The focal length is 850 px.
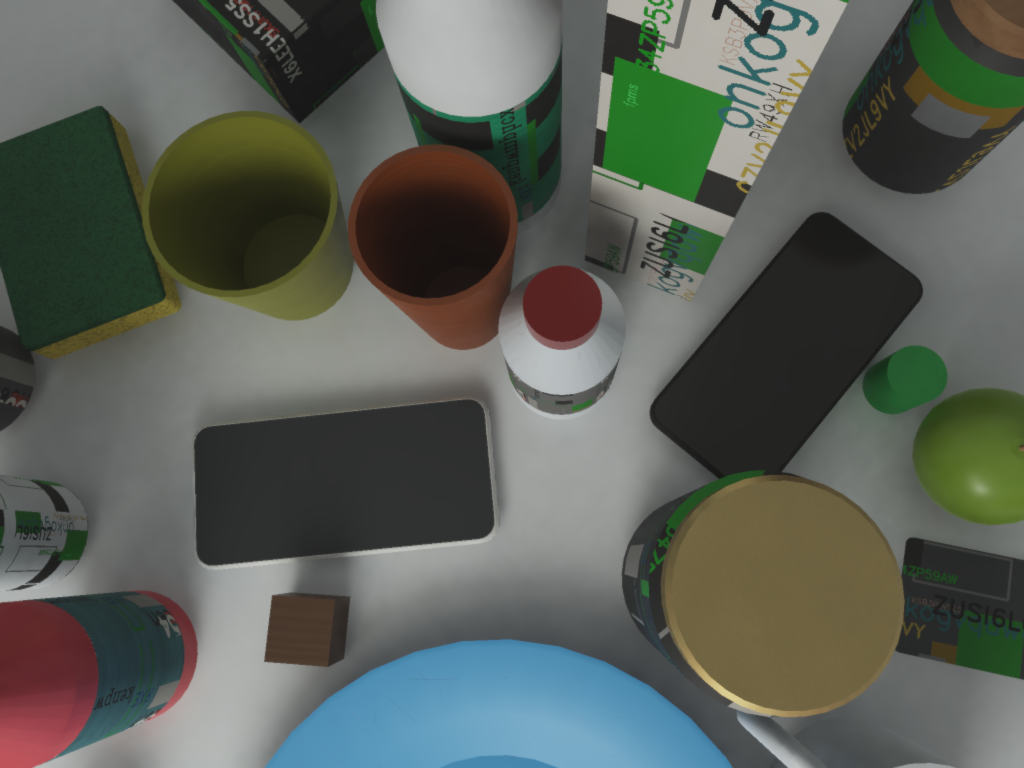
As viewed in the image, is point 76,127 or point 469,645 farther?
point 76,127

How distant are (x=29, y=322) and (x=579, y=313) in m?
0.286

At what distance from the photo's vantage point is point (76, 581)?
0.422 metres

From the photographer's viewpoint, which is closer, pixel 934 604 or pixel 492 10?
pixel 492 10

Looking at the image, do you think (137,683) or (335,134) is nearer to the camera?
(137,683)

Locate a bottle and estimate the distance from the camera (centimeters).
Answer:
(562, 340), 31.7 centimeters

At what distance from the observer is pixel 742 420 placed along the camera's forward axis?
1.353ft

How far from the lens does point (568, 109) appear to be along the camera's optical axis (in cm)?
45.8

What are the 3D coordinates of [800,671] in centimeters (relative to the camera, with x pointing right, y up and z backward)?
(8.7, -8.7, -25.6)

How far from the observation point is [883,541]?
263 millimetres

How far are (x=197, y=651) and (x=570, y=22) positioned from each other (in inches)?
15.04

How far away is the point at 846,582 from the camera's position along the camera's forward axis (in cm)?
26.1

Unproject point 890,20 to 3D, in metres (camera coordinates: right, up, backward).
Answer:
(0.205, 0.196, -0.459)

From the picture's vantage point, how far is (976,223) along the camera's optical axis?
1.424ft

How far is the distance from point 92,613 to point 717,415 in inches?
11.38

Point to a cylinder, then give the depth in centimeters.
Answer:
(905,380), 38.8 centimeters

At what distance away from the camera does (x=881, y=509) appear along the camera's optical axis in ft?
1.340

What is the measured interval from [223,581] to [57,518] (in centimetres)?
8.1

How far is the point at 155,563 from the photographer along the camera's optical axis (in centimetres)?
42.2
